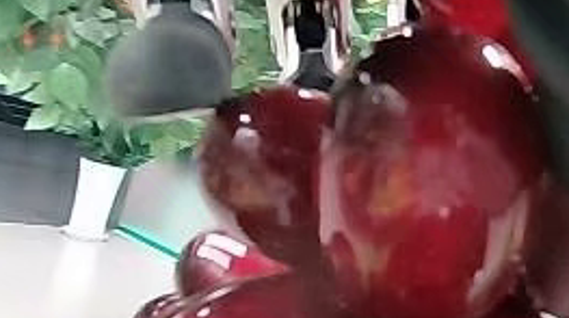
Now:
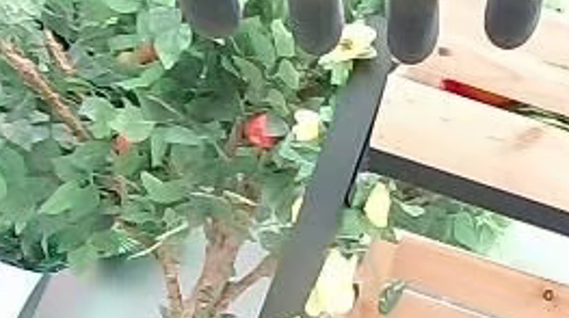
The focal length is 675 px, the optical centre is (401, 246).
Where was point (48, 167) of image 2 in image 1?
hidden
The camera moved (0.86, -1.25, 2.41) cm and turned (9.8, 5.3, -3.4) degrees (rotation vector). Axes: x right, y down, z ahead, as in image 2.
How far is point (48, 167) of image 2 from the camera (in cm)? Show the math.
In image 1: hidden, so can't triangulate
Depth ≈ 87.0 cm
